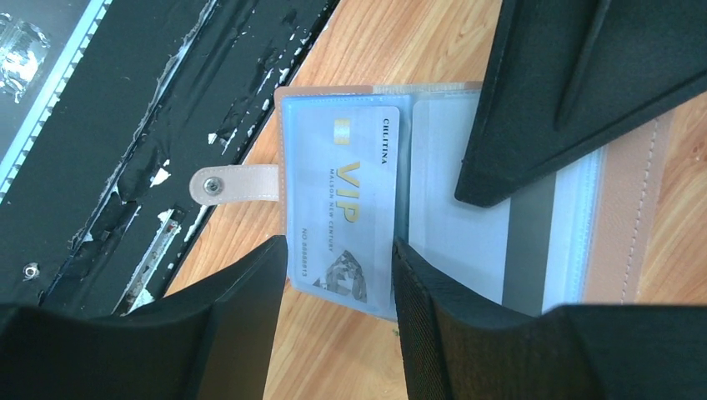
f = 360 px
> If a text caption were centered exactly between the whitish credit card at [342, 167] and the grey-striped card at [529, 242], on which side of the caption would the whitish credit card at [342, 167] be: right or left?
left
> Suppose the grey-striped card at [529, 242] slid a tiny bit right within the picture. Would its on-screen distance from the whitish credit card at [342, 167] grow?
yes
